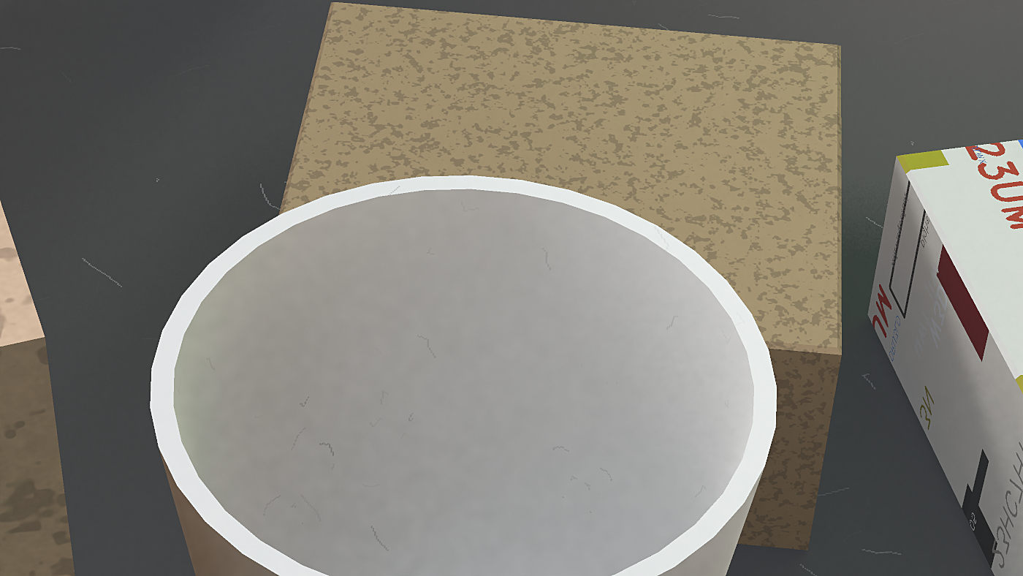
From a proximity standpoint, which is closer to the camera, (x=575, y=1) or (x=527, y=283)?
(x=527, y=283)

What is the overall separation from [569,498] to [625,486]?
13 mm

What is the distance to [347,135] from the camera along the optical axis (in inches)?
17.31

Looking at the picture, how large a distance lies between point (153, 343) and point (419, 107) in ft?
0.229

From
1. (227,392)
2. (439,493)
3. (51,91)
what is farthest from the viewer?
(51,91)

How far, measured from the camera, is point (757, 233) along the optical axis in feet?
1.393

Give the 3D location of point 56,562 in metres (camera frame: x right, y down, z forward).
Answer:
(-0.045, 0.027, 0.248)

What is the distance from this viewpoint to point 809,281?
0.416 metres

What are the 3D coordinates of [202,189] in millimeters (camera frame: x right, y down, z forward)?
(-61, -20, 502)

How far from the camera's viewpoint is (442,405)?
1.262 feet

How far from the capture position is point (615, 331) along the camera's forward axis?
0.368 metres

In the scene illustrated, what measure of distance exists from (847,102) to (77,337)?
6.66 inches

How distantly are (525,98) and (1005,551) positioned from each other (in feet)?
0.376

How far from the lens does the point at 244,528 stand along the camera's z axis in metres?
0.314

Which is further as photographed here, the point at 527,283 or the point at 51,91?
the point at 51,91

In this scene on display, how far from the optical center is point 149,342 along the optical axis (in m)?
0.470

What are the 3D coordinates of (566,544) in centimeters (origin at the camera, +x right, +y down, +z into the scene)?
(0.9, 4.0, 39.4)

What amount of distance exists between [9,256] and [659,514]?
0.158 m

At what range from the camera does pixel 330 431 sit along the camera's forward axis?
0.380 meters

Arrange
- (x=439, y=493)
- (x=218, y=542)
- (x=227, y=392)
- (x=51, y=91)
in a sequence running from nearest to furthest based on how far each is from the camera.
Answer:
(x=218, y=542)
(x=227, y=392)
(x=439, y=493)
(x=51, y=91)

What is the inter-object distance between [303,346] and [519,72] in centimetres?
10.4

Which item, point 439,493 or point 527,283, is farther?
point 439,493

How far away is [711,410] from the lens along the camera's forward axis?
1.159ft
